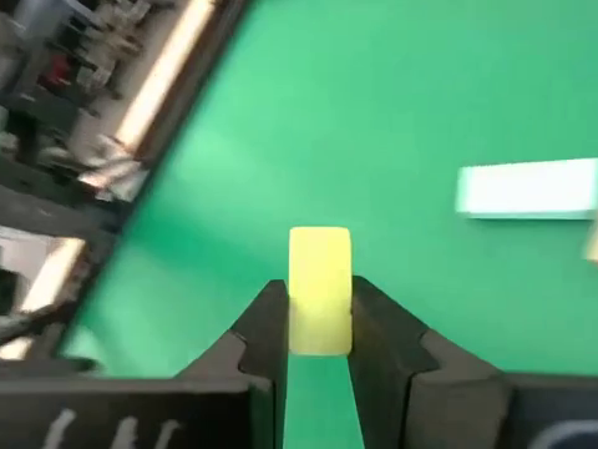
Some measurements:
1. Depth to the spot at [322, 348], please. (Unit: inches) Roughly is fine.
I'd estimate 4 in.
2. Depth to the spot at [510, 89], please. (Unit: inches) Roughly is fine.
I'd estimate 11 in.
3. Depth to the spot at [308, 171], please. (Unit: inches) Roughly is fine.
I'd estimate 14 in.
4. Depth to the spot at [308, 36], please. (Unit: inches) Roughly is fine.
I'd estimate 17 in.
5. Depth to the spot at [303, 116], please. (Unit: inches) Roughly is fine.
I'd estimate 15 in.
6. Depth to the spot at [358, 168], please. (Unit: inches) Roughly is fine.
I'd estimate 13 in.
